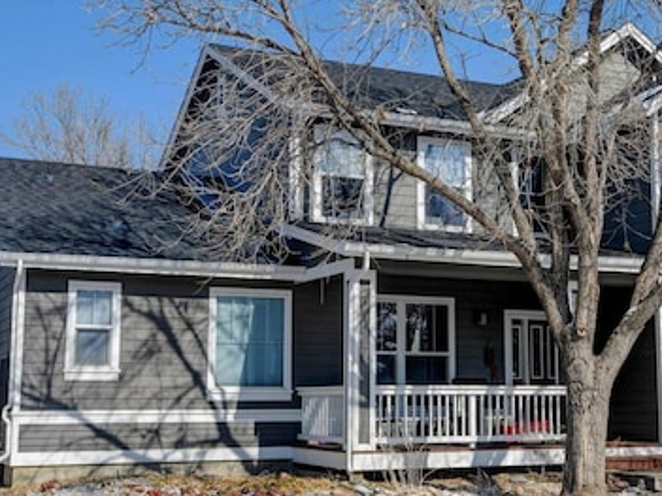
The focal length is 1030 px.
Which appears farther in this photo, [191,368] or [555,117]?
[191,368]

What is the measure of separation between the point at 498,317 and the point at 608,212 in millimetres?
2832

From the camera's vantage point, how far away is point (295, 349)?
16.6 m

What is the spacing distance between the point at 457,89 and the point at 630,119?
7.97 feet

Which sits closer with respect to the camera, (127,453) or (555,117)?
(555,117)

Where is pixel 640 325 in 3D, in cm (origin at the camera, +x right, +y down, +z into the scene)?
(383, 96, 1255)

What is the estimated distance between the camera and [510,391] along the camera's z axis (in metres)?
15.8

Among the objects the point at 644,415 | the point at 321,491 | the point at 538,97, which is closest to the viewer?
the point at 538,97

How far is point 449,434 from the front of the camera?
15.5 m

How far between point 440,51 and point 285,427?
6.83 m

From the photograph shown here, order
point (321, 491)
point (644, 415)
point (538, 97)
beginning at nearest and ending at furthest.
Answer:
point (538, 97)
point (321, 491)
point (644, 415)

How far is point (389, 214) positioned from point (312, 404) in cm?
359

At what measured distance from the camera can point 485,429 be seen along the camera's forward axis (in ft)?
52.2

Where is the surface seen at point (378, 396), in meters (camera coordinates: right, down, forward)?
(0.73, 2.29, 15.80)

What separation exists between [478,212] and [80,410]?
22.2 ft

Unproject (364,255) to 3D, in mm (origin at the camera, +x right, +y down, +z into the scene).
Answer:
(481, 107, 14547)

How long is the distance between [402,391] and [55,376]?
5.04 meters

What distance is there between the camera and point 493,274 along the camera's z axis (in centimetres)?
1645

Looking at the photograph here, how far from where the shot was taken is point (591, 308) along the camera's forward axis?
1254 cm

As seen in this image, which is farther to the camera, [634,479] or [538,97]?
[634,479]

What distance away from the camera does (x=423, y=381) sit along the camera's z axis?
58.1 feet

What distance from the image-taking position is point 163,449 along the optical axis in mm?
15622

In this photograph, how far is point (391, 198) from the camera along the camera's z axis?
17.5 metres
